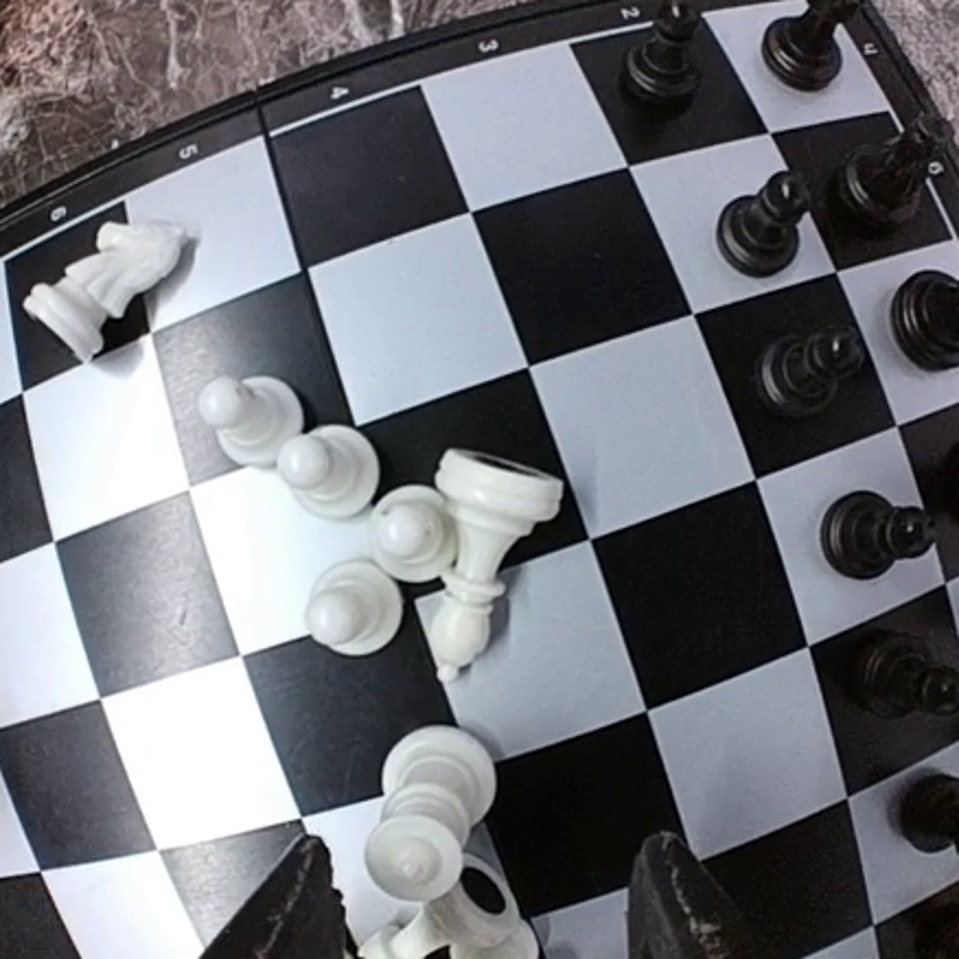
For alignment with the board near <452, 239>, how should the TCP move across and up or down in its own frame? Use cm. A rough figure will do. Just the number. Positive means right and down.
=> [-1, -7]
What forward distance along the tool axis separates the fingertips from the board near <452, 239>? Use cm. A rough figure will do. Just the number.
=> 8
